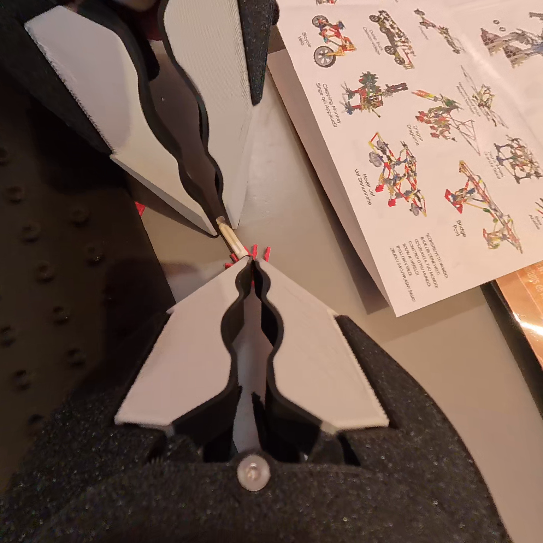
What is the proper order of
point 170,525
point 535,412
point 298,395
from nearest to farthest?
point 170,525
point 298,395
point 535,412

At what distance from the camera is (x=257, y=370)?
6.07 inches

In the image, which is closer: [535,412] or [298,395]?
[298,395]

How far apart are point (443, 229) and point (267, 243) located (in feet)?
0.317

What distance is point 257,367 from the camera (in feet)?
0.507

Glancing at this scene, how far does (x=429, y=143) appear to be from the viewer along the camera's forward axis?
0.175m

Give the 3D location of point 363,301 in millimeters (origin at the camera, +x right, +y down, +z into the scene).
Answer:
(54, 19, 172)

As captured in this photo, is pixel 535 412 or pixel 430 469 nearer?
pixel 430 469

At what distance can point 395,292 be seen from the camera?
0.151m

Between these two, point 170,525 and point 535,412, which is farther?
point 535,412

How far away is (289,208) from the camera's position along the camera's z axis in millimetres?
179

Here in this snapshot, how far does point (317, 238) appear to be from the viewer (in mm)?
177

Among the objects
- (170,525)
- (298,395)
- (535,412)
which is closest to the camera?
(170,525)

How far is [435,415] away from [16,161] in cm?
20.2

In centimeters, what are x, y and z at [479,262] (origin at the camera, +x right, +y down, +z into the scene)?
(11.2, -0.4, 16.2)

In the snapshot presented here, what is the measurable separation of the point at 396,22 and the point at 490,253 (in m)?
0.158

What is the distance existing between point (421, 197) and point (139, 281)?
158 mm

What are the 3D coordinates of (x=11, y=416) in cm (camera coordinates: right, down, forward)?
(-11.5, 6.4, 11.5)

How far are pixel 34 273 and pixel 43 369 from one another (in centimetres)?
4.5

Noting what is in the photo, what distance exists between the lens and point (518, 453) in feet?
0.543

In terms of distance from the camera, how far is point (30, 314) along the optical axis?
125 millimetres

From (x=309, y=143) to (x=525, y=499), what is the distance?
0.791ft

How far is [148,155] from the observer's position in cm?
11.7
